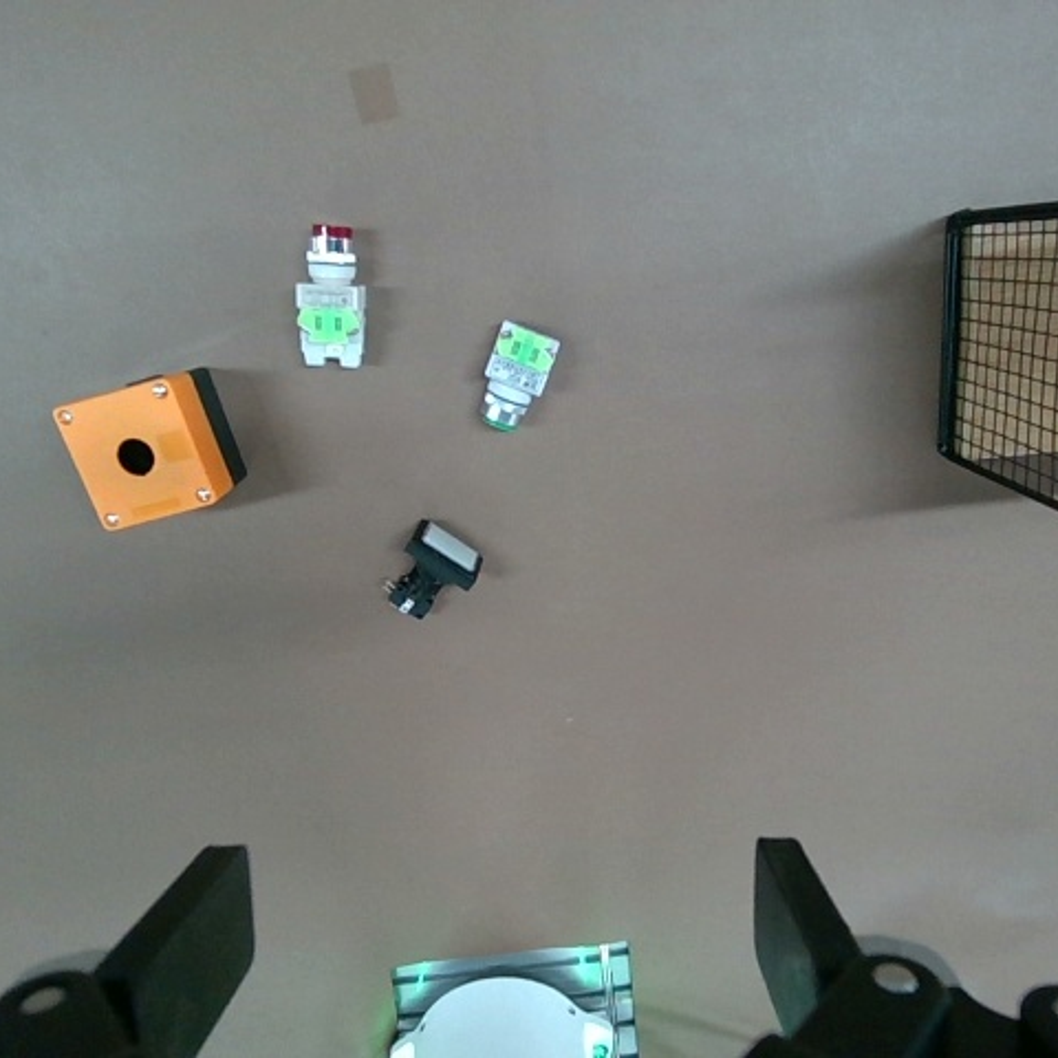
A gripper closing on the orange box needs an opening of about 0.090 m.
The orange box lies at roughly 0.495 m from the camera.
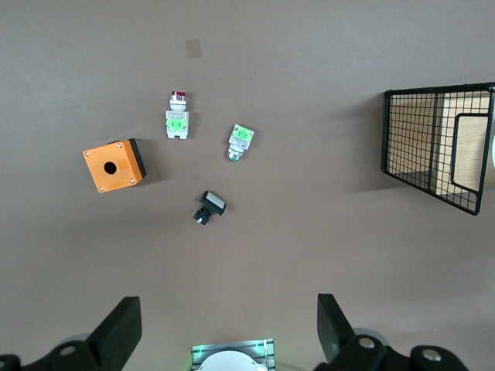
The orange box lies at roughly 0.517 m from the camera.
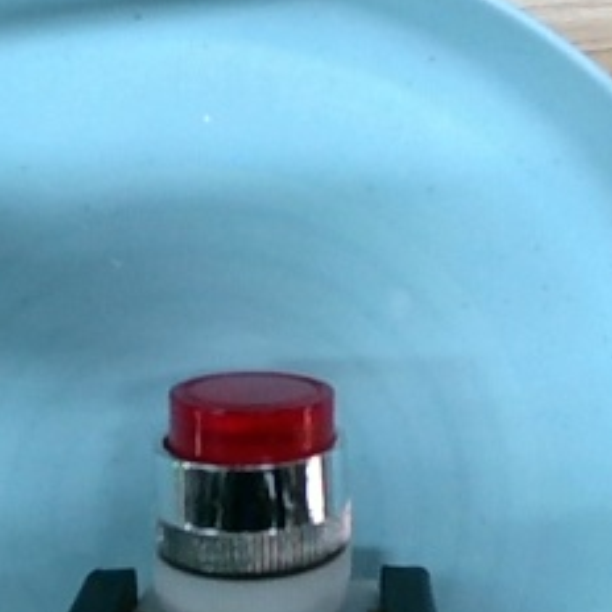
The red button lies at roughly 0.138 m from the camera.
